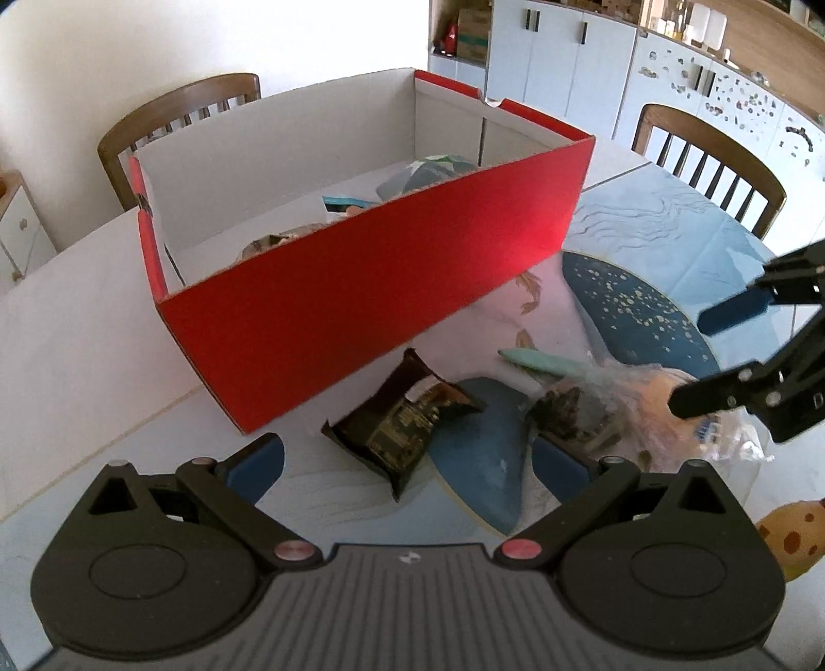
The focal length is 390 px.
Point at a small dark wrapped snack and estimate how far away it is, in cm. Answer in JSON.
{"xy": [567, 418], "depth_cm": 18.2}
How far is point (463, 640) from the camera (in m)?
0.040
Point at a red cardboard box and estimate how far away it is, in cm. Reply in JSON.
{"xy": [371, 289], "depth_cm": 18.5}
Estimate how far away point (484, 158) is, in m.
0.315
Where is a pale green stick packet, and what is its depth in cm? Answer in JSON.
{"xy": [546, 361], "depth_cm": 22.6}
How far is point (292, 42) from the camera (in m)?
0.798
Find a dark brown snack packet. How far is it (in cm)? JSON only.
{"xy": [402, 423], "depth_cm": 18.0}
